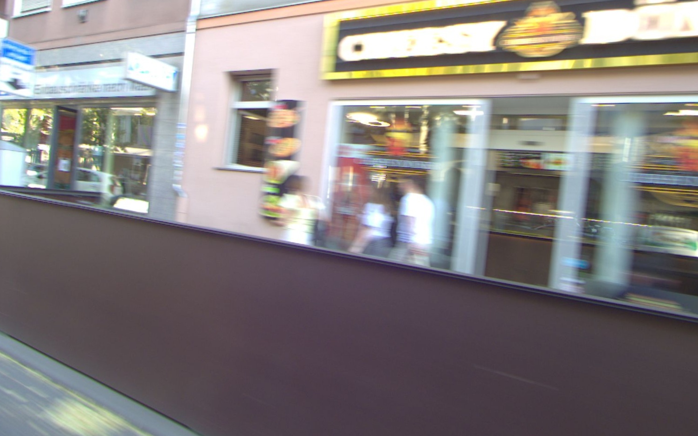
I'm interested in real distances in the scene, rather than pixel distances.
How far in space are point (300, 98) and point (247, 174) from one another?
5.34 ft

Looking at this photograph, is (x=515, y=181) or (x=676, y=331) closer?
(x=676, y=331)

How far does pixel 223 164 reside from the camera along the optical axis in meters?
8.60

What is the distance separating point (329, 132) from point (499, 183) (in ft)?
17.8

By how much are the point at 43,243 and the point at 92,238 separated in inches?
24.4

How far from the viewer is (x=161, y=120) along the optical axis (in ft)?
29.8

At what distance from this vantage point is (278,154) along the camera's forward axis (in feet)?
25.0

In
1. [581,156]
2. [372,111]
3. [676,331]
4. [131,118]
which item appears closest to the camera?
[676,331]

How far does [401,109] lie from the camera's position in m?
7.32

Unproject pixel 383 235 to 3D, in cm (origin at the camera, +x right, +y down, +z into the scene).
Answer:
(41, 21, 565)

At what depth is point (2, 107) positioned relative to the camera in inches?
479

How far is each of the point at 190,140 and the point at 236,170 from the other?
1390 millimetres

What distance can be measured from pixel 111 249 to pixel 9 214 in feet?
4.89

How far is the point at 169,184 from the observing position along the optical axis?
8967mm

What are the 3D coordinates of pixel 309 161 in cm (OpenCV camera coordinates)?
(-66, -90, 748)

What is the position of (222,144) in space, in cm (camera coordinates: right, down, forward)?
(-240, -134, 854)

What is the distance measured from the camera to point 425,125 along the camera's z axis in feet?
37.1

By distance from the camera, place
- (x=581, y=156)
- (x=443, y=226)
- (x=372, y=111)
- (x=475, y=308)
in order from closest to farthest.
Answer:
(x=581, y=156) < (x=475, y=308) < (x=443, y=226) < (x=372, y=111)

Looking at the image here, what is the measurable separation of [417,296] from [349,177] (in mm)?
2148

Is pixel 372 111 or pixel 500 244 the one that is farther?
pixel 500 244

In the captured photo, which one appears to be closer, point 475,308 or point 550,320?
point 550,320

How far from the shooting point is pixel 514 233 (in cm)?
847

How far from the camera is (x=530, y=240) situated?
8320 mm
